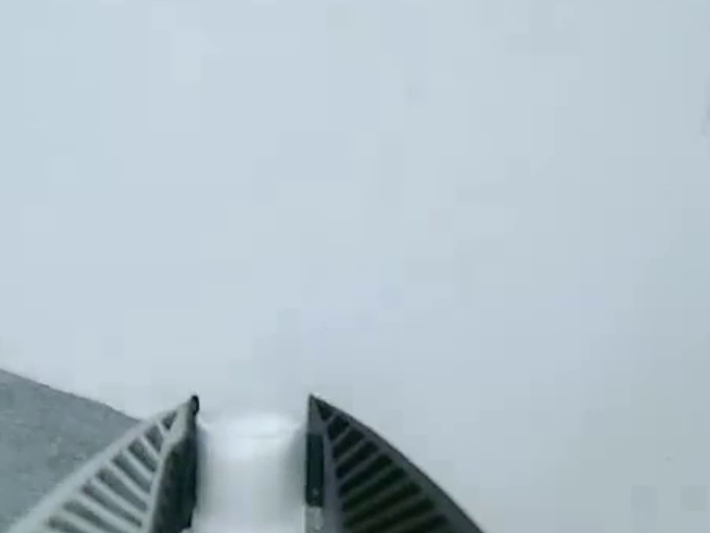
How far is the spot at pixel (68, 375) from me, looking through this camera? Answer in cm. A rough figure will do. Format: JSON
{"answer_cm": 51}
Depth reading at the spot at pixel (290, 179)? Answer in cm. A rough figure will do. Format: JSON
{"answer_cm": 46}
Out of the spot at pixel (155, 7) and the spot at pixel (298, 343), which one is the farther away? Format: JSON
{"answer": "spot at pixel (298, 343)"}
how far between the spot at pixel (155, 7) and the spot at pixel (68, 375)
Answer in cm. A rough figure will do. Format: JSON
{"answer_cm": 27}
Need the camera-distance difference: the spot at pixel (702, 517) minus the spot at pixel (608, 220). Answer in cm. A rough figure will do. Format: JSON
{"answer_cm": 8}
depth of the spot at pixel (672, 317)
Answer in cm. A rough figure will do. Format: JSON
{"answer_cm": 47}
